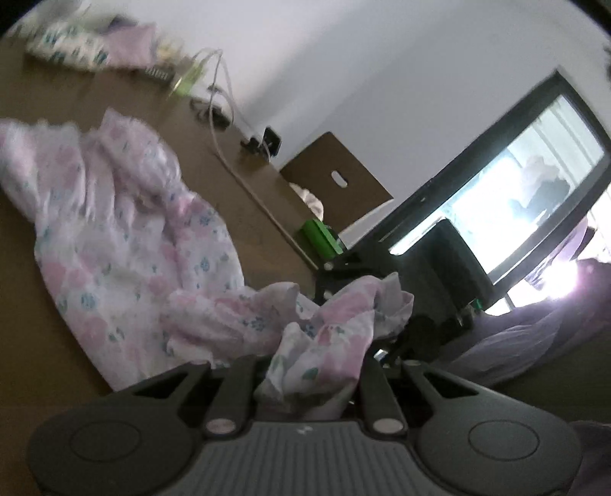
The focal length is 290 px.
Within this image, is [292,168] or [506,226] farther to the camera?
[506,226]

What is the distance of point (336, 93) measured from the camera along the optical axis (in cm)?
114.4

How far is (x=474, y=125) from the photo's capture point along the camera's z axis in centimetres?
108.5

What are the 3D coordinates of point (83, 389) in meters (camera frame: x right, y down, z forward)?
(-0.117, 0.061, 0.106)

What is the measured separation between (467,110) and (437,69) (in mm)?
262

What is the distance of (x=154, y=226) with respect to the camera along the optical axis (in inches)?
8.35

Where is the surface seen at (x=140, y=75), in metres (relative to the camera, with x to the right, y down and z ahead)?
(-0.365, -0.441, 0.434)

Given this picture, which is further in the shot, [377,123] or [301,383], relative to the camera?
[377,123]

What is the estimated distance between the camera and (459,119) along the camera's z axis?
1.096m

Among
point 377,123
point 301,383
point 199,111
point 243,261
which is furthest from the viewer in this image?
point 377,123

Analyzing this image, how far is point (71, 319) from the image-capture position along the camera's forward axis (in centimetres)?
11.9

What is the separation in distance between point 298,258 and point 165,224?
23.7 centimetres

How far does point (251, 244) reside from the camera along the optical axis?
34.7 cm

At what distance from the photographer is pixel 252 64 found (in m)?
0.741

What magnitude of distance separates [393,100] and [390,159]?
31.4 centimetres

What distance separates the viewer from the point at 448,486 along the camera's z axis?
1.43 inches

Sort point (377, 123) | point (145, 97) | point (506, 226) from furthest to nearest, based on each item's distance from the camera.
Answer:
1. point (506, 226)
2. point (377, 123)
3. point (145, 97)

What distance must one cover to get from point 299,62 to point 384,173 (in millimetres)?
656

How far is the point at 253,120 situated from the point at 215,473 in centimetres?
117.6

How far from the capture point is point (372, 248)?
0.867 feet

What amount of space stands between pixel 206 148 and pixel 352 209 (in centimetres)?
69.9

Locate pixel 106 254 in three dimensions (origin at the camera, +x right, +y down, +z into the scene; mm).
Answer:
(-135, -13, 159)

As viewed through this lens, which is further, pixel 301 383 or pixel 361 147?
pixel 361 147
